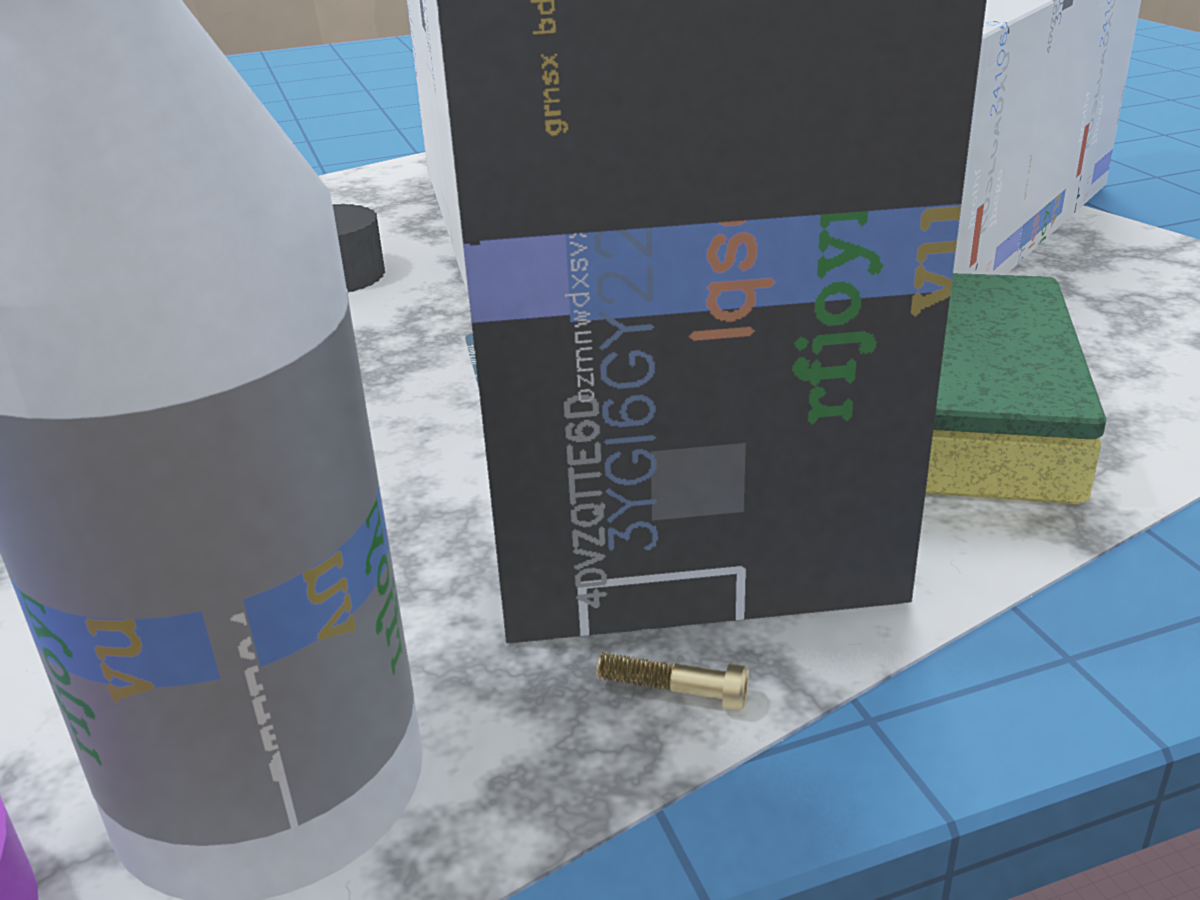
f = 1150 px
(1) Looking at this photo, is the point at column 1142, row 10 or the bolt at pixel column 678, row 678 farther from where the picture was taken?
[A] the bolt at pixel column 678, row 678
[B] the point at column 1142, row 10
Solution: B
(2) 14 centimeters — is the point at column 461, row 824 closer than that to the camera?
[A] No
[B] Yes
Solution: A
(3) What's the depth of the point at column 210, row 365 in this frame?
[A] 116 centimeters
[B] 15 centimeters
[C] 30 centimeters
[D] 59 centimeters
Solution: B
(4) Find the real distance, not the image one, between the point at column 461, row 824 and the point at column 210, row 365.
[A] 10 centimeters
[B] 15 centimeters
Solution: A
